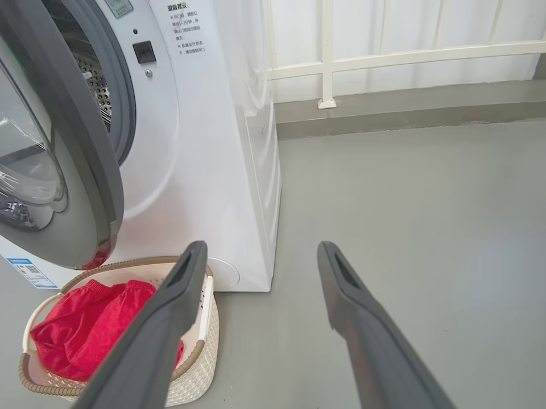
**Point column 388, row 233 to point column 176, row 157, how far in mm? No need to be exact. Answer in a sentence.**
distance from point column 388, row 233 to point column 176, row 157 is roughly 558 millimetres

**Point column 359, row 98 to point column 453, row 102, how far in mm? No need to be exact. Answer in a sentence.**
distance from point column 359, row 98 to point column 453, row 102 is roughly 364 millimetres

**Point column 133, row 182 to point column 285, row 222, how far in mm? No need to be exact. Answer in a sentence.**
distance from point column 133, row 182 to point column 285, row 222 is roughly 447 millimetres

